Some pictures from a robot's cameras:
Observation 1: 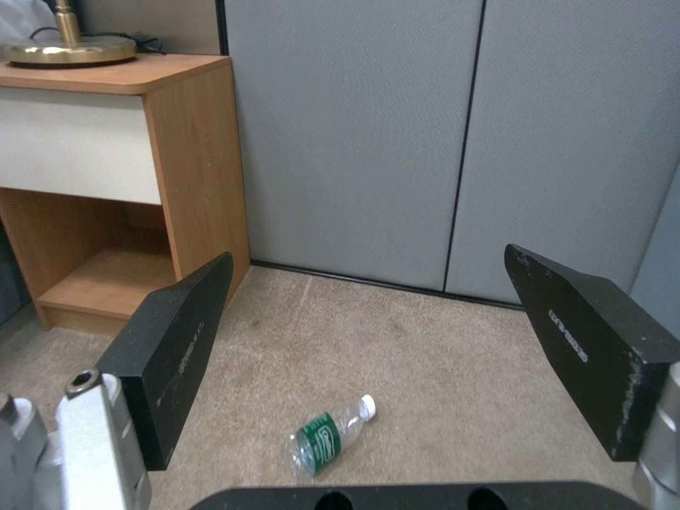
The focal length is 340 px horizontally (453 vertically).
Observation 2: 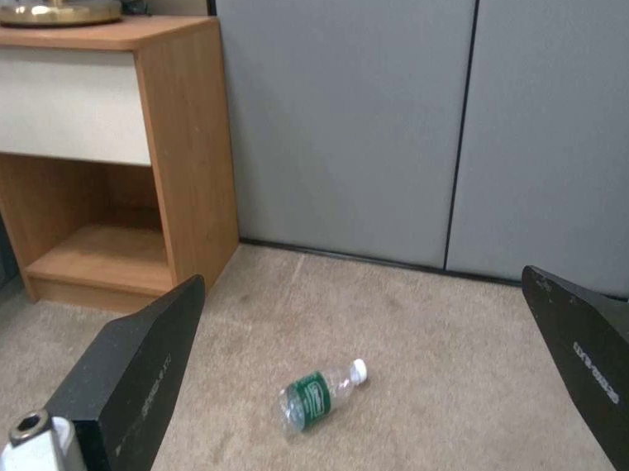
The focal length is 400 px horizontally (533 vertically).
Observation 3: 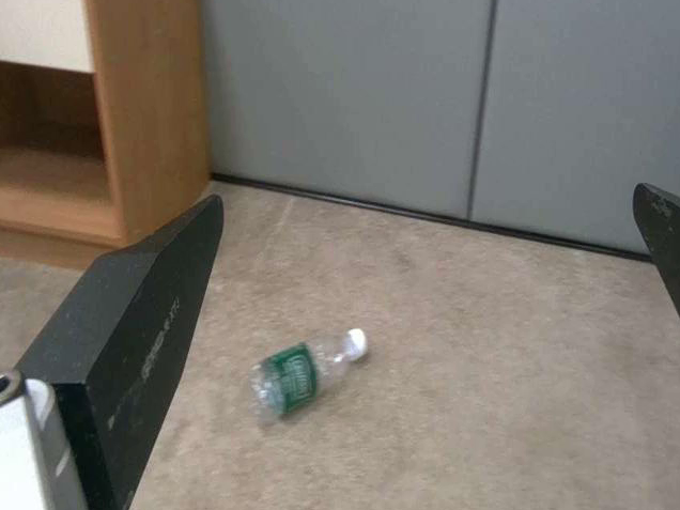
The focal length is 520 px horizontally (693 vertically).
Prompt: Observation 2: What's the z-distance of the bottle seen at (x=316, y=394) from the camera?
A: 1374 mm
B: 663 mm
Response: B

